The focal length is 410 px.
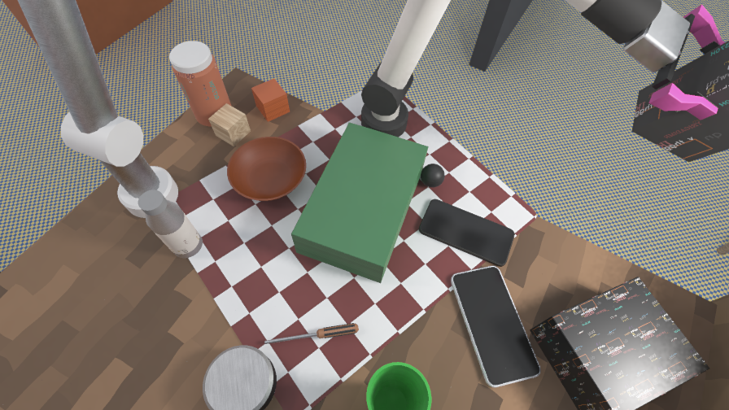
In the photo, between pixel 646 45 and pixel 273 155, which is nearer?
pixel 646 45

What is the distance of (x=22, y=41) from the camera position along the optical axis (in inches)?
73.98

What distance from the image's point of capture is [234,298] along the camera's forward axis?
579 millimetres

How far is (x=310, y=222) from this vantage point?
570mm

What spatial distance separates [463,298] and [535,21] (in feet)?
6.48

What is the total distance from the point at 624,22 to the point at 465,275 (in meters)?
0.36

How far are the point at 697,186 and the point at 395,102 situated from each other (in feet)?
5.13

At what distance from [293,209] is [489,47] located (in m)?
1.46

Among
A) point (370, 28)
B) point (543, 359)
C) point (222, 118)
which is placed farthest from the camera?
point (370, 28)

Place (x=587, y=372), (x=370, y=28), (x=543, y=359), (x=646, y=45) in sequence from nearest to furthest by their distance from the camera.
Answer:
(x=646, y=45) → (x=587, y=372) → (x=543, y=359) → (x=370, y=28)

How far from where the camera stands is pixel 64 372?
525 mm

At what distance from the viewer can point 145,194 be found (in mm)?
508

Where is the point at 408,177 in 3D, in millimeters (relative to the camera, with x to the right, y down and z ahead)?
(66, -41, 613)

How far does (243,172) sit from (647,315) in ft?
2.01

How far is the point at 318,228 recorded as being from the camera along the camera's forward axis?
0.57 m

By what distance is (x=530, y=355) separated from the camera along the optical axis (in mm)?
544

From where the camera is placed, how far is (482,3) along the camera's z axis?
83.87 inches

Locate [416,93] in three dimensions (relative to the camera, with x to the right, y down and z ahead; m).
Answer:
(0.231, -0.493, 1.788)

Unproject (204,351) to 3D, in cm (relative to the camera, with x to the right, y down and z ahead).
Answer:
(-21.4, 19.7, 54.2)

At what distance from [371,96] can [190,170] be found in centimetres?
32.9

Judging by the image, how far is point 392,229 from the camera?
1.863 ft

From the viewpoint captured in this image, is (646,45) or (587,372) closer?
(646,45)
